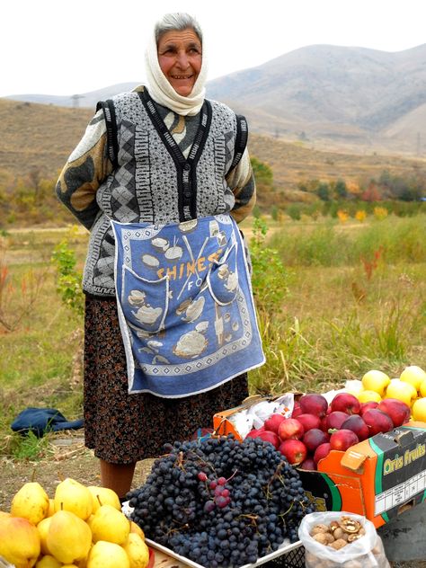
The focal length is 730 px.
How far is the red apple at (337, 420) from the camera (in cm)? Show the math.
Edges: (325, 418), (347, 418)
Physical size ≈ 7.5 cm
Apparent size = 347 - 325 = 22 px
Distance = focal length × physical size / apparent size = 730 × 7.5 / 22 = 248.9 cm
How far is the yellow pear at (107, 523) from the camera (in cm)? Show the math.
Edges: (89, 525), (130, 525)
Physical size ≈ 10.6 cm
Apparent size = 130 - 89 = 41 px
Distance = focal length × physical size / apparent size = 730 × 10.6 / 41 = 188.7 cm
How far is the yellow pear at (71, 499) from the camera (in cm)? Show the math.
Edges: (67, 478), (85, 520)
Physical size ≈ 12.2 cm
Apparent size = √((85 - 67)² + (520 - 478)²) = 46 px
Distance = focal length × physical size / apparent size = 730 × 12.2 / 46 = 193.6 cm
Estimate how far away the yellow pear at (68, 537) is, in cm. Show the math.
Edges: (65, 511), (65, 564)
Physical size ≈ 13.1 cm
Apparent size = 564 - 511 = 53 px
Distance = focal length × physical size / apparent size = 730 × 13.1 / 53 = 180.4 cm
